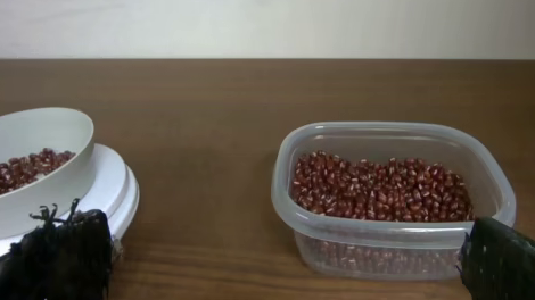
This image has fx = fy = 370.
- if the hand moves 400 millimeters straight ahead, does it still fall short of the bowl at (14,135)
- Nope
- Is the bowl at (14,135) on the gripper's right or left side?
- Left
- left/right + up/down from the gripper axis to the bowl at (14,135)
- 248 millimeters left; 94 millimeters down
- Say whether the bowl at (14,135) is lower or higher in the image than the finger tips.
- Higher
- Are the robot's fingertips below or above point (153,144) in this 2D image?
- Below
